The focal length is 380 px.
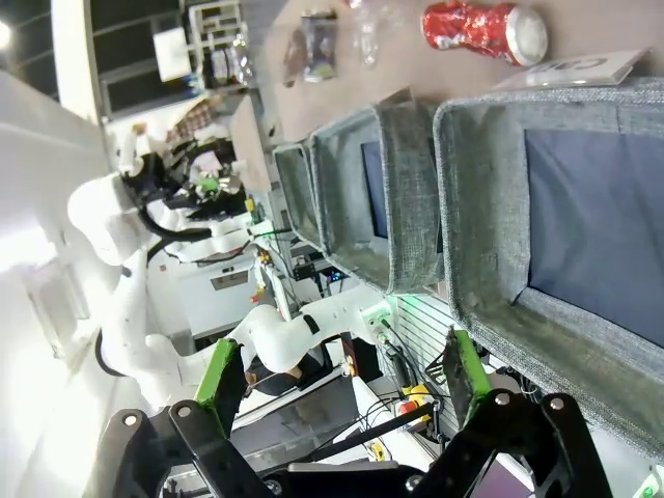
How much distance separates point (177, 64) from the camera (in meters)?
4.432

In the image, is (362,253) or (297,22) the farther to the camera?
(297,22)

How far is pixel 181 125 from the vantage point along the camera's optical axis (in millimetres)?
4539

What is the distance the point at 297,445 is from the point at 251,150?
10.787 feet

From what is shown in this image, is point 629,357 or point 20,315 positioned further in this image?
point 20,315

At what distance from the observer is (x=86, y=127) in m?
4.090

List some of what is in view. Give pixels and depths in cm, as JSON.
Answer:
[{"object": "red can", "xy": [483, 30], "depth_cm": 25.6}]

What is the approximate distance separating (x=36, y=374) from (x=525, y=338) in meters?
2.599

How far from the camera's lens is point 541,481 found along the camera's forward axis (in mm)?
86

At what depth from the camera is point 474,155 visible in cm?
33.1

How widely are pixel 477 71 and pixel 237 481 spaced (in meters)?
0.395

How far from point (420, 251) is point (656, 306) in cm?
25.3

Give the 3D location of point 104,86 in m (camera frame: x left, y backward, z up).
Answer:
(3.301, -4.378, 2.457)

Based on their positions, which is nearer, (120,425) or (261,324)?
(120,425)

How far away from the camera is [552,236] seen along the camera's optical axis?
1.018 ft

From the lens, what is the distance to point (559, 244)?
0.997 ft

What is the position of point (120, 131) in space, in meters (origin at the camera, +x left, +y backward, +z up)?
(3.096, -4.722, 1.832)

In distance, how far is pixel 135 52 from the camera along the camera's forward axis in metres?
4.394
